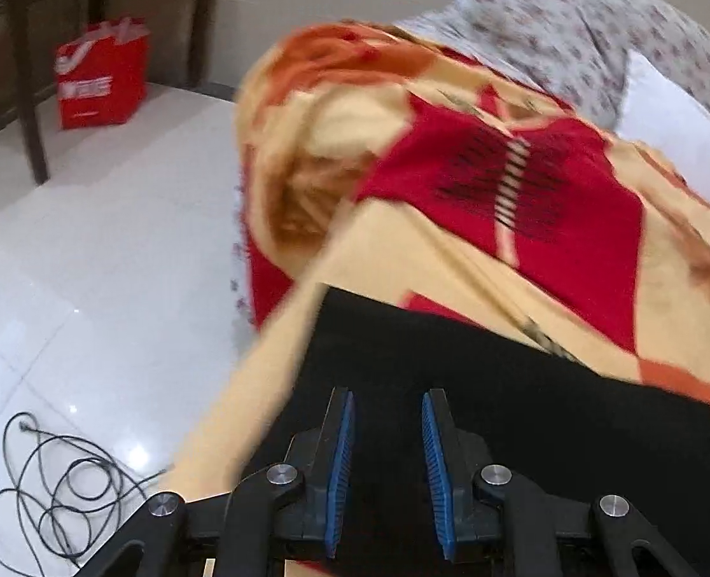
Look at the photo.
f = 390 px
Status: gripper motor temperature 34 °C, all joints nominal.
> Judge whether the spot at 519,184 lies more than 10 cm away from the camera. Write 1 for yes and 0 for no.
1
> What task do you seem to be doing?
I seem to be handling a black cloth laid on a bed, perhaps to fold or pick it up.
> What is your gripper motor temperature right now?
My gripper motor temperature is 34 °C.
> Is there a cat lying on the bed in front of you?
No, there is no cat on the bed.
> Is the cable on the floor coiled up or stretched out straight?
The cable is lying in loose, messy coils.
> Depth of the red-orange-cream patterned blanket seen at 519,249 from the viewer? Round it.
27 cm
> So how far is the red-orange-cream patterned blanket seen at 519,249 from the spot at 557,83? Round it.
66 cm
